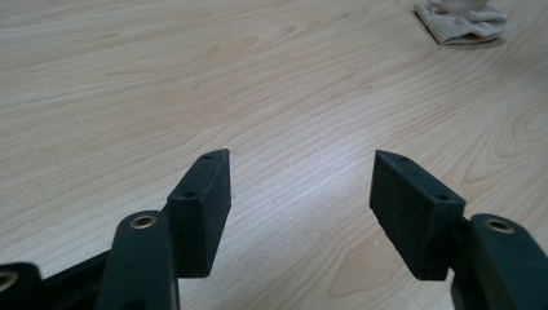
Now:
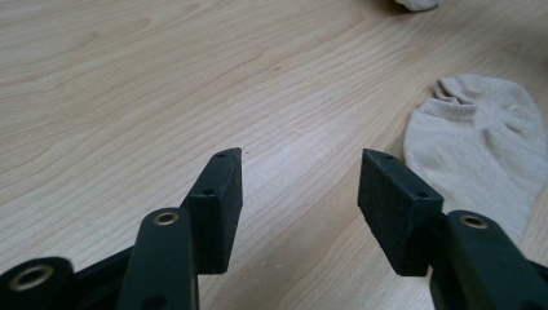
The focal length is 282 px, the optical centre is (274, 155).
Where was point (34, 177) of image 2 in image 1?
[188, 156]
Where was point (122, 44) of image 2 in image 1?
[238, 57]
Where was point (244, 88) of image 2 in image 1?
[343, 101]
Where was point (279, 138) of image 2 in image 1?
[378, 146]
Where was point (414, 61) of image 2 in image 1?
[491, 90]
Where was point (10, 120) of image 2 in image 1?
[165, 111]
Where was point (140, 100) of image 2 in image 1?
[259, 103]
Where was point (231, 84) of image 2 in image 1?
[332, 97]
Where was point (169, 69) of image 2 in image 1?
[279, 80]
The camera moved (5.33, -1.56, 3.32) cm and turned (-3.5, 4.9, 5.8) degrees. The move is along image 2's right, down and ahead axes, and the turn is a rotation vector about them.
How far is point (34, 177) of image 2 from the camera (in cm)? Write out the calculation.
In image 1: (188, 156)
Lens distortion: small
Corrected for the turn = (188, 156) rotated by (3.5, -4.9, -5.8) degrees = (161, 149)
Disparity in x = 161 − 34 = 127 px
Pixels from centre = 161 − 274 = -113 px
Depth = (focal length × move right − pixels from centre × move ahead) ÷ disparity = (282 × 5.33 − (-113) × 3.32) ÷ 127 = (1503.06 − (-375.16)) ÷ 127 = 1878.22 ÷ 127 = 14.8 cm
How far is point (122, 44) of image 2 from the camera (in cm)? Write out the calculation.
In image 1: (238, 57)
Lens distortion: small
Corrected for the turn = (238, 57) rotated by (3.5, -4.9, -5.8) degrees = (201, 41)
Disparity in x = 201 − 122 = 79 px
Pixels from centre = 201 − 274 = -73 px
Depth = (focal length × move right − pixels from centre × move ahead) ÷ disparity = (282 × 5.33 − (-73) × 3.32) ÷ 79 = (1503.06 − (-242.36)) ÷ 79 = 1745.42 ÷ 79 = 22.1 cm
